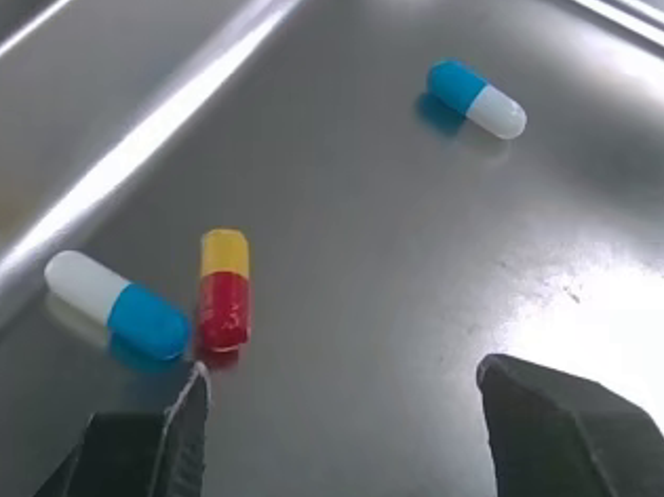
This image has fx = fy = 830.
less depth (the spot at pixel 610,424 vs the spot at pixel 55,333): spot at pixel 610,424
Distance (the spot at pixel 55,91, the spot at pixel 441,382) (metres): 0.073
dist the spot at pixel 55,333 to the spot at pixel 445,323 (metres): 0.058
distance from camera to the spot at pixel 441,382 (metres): 0.123
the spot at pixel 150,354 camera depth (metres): 0.115
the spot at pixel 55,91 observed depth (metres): 0.126
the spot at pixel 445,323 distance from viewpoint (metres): 0.129
